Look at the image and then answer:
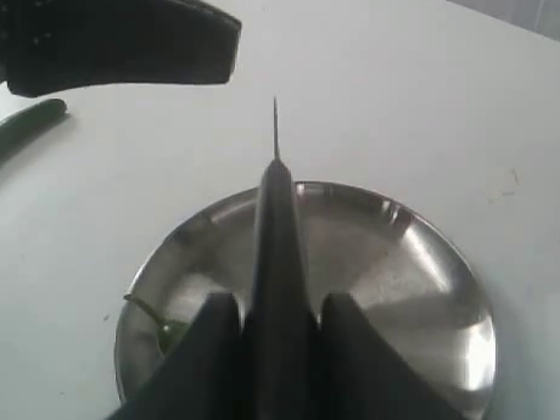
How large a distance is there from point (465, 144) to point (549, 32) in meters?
0.257

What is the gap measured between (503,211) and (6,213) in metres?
0.429

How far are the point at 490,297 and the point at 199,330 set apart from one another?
15.77 inches

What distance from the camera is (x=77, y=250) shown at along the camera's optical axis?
1.617ft

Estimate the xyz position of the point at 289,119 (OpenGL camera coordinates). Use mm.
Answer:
(9, 92, -607)

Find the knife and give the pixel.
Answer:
[274, 219]

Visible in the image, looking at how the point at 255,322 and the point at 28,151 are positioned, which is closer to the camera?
the point at 255,322

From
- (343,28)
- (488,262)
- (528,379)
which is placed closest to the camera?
(528,379)

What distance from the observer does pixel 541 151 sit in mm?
568

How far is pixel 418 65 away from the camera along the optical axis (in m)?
0.670

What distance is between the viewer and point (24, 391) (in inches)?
16.14

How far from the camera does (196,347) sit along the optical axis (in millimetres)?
92

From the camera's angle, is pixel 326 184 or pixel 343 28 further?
pixel 343 28

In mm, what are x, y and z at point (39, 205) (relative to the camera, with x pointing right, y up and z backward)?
(-213, 4, -530)

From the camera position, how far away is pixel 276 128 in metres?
0.595

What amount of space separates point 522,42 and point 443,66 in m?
0.108

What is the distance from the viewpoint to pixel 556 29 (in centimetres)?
71.5

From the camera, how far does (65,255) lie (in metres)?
0.490
